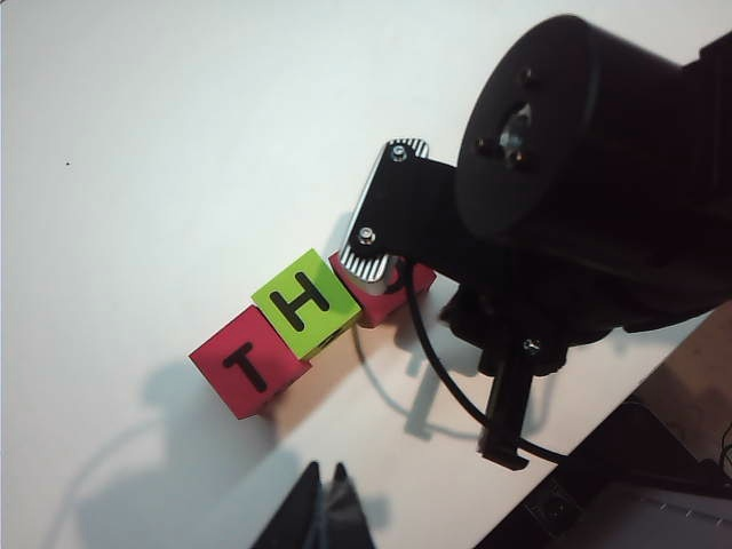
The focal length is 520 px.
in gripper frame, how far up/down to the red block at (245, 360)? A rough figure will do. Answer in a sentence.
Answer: The gripper's vertical error to the red block at (245, 360), expressed in its own frame, is 12 centimeters down.
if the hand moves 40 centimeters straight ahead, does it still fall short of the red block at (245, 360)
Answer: Nope.
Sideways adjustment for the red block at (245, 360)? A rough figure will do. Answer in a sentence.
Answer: I'd say 7 centimeters left.
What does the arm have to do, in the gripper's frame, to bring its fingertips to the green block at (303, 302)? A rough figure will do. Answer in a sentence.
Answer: You'd move 4 centimeters left, 9 centimeters down and 21 centimeters forward.
